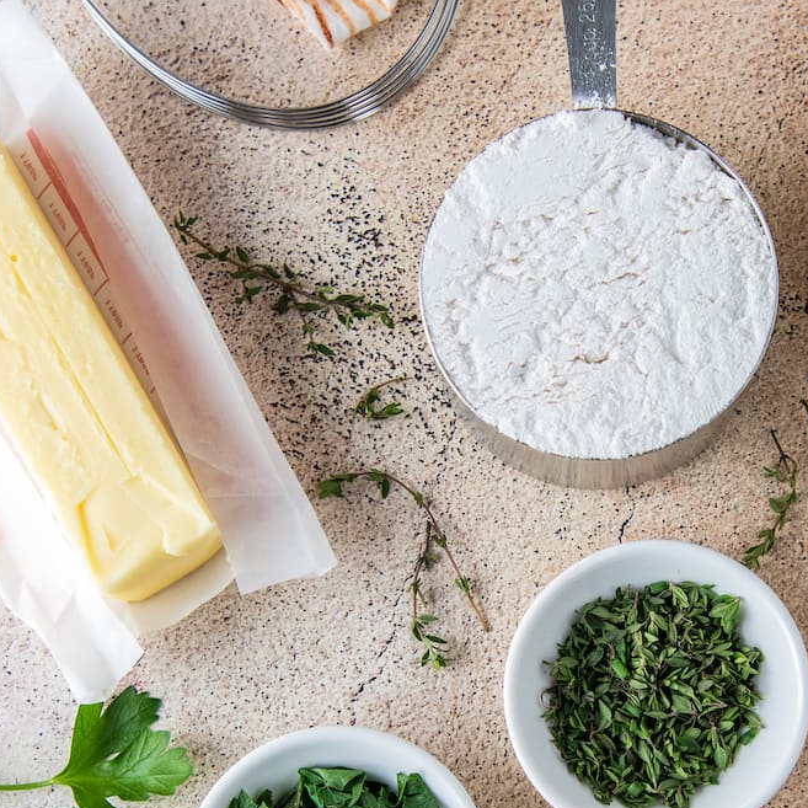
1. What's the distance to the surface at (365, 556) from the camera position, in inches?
Roughly 18.4 in
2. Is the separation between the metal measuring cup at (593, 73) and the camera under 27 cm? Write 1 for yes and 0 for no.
0
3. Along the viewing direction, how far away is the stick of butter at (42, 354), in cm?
Roughly 43.1 cm
